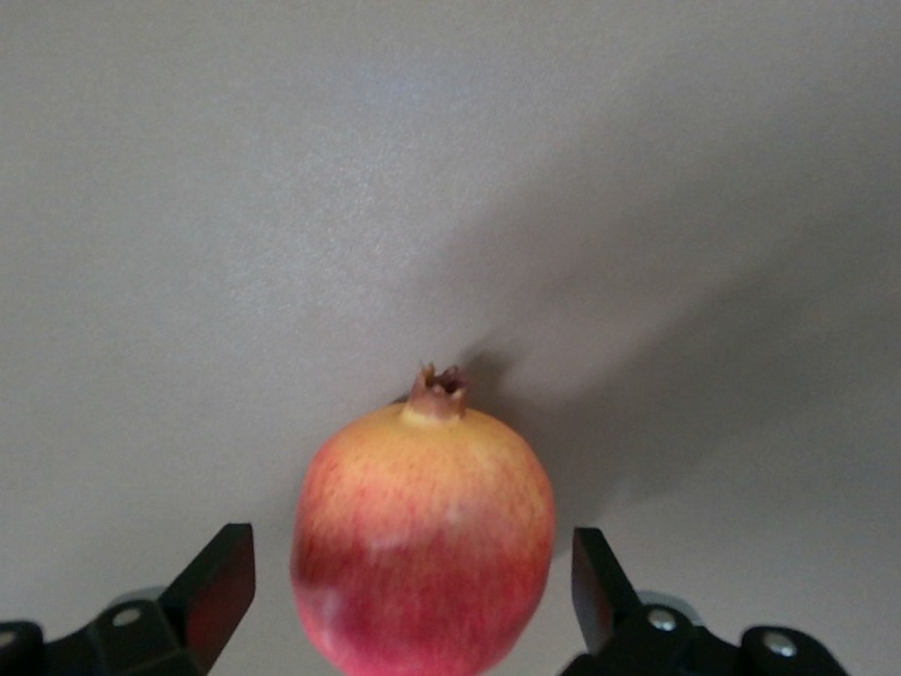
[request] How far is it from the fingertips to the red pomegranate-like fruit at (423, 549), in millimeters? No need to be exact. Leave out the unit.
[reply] 40
